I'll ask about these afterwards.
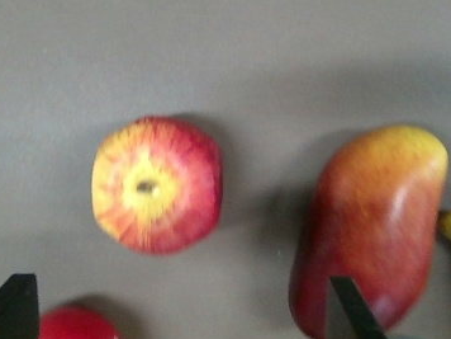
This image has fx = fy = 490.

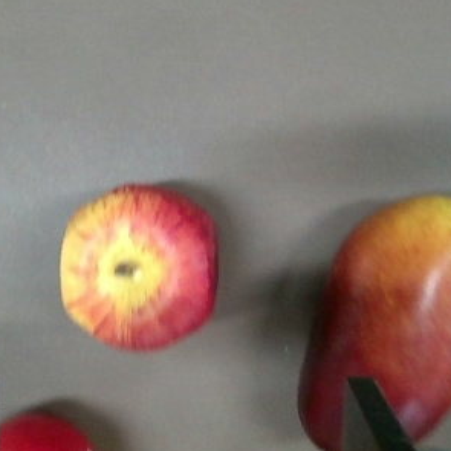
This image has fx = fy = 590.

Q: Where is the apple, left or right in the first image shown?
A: Left
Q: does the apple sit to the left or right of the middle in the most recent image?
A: Left
